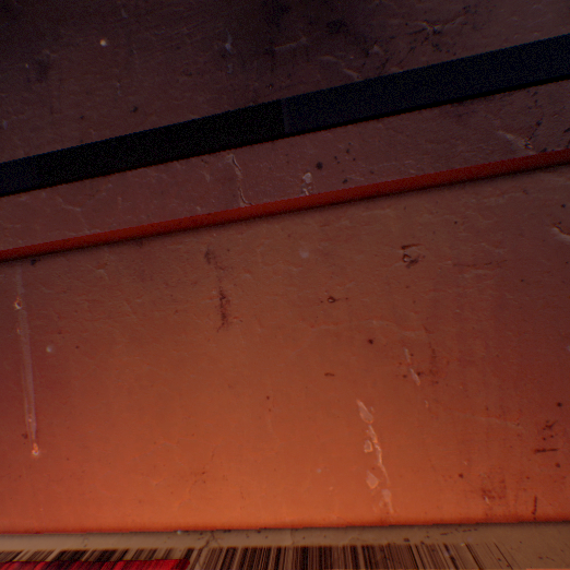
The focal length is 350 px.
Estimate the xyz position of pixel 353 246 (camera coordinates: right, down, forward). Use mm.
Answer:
(338, -193, 1801)

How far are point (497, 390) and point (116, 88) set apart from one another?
7.58 ft

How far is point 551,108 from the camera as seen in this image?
57.5 inches

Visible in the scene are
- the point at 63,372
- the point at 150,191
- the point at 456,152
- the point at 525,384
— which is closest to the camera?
the point at 456,152

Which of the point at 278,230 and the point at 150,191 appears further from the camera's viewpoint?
the point at 278,230

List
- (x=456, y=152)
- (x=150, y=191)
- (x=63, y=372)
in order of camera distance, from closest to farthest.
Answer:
(x=456, y=152) → (x=150, y=191) → (x=63, y=372)

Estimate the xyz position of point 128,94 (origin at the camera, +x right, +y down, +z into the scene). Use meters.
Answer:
(-0.74, -0.90, 1.62)

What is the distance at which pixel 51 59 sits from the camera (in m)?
1.65

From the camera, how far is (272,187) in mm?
1554

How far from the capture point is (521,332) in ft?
5.68

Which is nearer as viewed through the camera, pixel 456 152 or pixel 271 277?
pixel 456 152

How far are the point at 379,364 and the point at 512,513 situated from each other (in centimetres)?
93

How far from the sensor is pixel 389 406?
1780 mm

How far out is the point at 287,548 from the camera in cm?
166

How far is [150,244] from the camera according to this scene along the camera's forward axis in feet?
6.23

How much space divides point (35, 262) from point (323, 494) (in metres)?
2.07

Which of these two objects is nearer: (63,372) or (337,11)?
(337,11)

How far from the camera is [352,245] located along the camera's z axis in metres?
1.80

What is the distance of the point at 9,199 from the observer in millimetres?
1671

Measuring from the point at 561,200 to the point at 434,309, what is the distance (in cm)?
75

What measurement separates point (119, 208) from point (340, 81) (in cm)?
114

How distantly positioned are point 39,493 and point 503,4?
10.9 feet

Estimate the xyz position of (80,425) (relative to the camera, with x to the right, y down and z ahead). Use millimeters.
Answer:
(-1194, 817, 1928)
